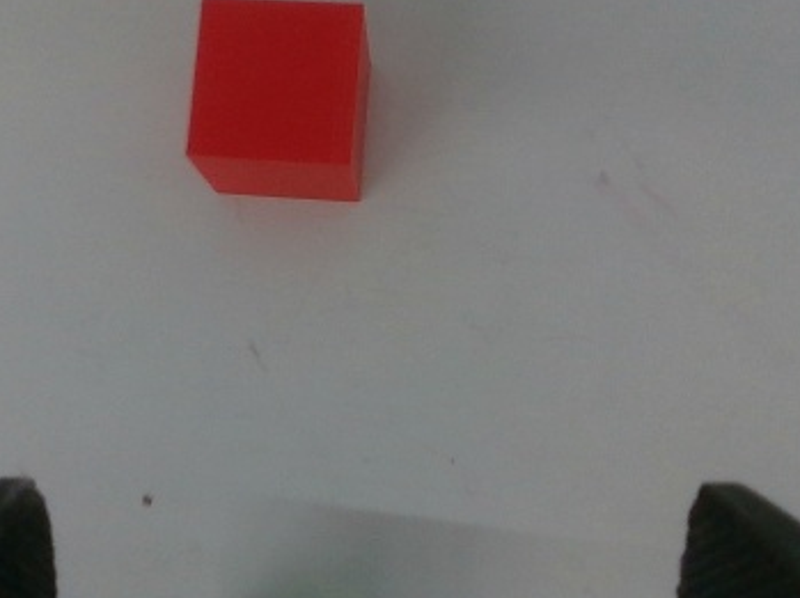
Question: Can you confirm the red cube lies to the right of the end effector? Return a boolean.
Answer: False

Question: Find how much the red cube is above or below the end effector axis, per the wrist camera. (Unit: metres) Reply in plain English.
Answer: 0.012 m up relative to the gripper axis.

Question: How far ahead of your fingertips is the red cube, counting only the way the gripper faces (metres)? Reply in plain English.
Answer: 0.199 m forward.

